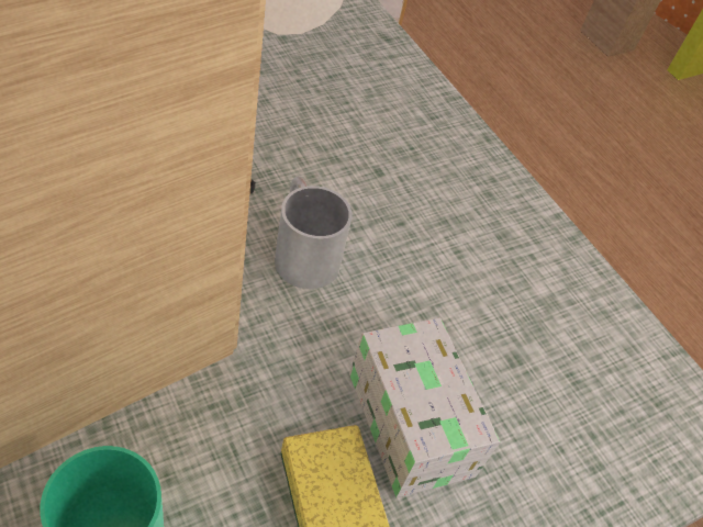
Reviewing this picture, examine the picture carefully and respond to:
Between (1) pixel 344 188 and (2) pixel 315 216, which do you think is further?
(1) pixel 344 188

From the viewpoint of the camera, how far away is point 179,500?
61.2cm

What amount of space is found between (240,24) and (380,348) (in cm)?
31.5

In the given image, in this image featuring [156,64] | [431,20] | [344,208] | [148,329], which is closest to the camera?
[156,64]

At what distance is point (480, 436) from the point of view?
614 millimetres

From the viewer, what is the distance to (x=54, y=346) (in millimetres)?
532

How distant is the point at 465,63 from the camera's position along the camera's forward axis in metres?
2.475

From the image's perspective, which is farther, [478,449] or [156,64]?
[478,449]

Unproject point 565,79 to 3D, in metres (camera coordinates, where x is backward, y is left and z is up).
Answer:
(-2.500, -0.678, 0.585)

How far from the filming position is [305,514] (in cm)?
59.4

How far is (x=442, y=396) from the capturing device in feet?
2.070

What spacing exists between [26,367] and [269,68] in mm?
559

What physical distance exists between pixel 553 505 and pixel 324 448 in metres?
0.202

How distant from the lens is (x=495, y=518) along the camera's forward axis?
64.8cm

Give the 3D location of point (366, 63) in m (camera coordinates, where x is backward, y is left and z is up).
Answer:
(-1.010, -0.019, 0.261)

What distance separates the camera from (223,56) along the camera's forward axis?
436 mm

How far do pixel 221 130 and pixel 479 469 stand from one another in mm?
362

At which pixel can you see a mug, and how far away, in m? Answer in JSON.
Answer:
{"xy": [307, 251], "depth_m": 0.721}

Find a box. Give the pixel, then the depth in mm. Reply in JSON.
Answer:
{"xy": [421, 406], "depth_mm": 622}
